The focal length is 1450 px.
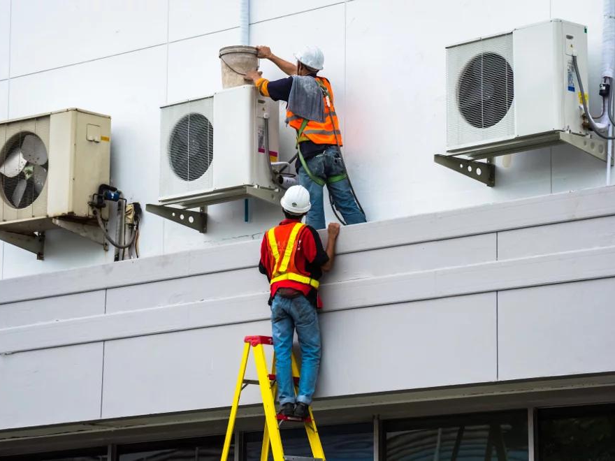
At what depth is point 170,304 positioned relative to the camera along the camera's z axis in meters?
12.3

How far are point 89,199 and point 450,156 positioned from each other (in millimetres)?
3929

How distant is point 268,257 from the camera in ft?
37.4

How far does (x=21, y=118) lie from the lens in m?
14.2

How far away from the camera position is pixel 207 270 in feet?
39.8

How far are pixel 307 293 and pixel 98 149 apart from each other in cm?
371

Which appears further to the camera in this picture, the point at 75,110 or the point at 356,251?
the point at 75,110

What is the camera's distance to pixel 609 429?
11.0m

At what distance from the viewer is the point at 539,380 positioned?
10324mm

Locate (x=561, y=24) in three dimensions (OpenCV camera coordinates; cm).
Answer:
(191, -155, 1090)

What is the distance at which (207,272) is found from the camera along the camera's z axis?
12.1 metres

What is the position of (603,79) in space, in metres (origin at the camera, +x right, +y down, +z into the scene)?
(2.27, -1.16, 11.13)

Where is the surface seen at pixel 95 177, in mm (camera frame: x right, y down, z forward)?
(-2052, -517, 13979)

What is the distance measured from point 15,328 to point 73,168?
1.65 metres

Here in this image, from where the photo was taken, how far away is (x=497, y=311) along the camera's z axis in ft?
34.4

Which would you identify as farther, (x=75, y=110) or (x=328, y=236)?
(x=75, y=110)

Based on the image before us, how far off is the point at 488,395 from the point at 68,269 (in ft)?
13.3

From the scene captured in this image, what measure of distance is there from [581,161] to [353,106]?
2.33 metres

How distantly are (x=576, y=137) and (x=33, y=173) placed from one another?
5.65 metres

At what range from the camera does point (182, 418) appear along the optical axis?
1252 centimetres

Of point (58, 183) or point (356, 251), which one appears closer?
point (356, 251)
